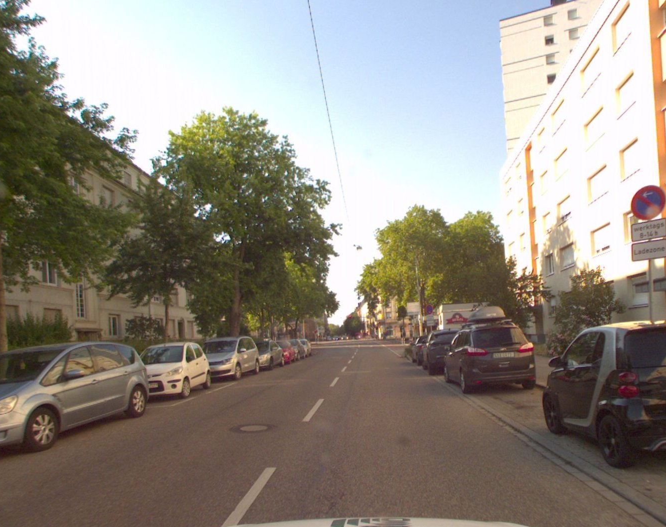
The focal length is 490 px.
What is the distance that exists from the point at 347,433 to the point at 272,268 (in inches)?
1218

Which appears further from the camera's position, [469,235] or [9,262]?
[469,235]

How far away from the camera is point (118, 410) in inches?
367

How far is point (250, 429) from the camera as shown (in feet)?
25.7

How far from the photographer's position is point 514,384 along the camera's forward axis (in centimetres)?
1249

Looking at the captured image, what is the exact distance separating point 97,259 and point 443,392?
11927 millimetres

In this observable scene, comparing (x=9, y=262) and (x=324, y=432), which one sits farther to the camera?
(x=9, y=262)

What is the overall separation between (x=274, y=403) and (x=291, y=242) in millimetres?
23622

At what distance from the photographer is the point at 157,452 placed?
6.38 m

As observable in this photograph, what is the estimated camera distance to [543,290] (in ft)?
100

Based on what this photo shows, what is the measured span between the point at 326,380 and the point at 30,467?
35.8ft

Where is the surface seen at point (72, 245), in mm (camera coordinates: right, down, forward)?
(-6337, -375, 12541)

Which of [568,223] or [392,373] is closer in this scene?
[392,373]

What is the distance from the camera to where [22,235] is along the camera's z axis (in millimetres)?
13281

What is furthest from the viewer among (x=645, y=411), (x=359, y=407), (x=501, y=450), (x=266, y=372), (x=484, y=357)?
(x=266, y=372)

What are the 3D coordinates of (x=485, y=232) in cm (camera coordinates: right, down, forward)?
(2120, -407, 6701)

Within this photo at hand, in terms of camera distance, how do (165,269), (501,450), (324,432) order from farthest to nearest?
(165,269)
(324,432)
(501,450)

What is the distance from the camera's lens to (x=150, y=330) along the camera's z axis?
3440 centimetres

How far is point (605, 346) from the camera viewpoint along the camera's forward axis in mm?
5256

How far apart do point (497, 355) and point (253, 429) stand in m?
6.18

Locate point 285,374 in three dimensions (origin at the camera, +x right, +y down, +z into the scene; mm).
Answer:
(-1861, 4467, 19369)

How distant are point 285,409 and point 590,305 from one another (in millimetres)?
16971

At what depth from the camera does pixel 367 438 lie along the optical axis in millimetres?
6826
